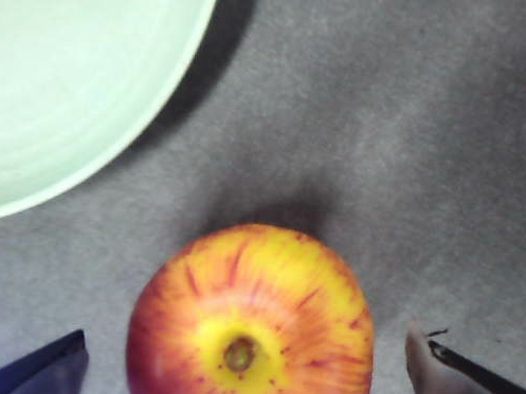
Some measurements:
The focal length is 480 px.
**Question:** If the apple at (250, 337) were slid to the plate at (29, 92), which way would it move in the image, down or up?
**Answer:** up

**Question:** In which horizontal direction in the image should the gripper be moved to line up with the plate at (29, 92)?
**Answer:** left

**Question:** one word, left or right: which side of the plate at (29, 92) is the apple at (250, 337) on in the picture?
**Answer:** right

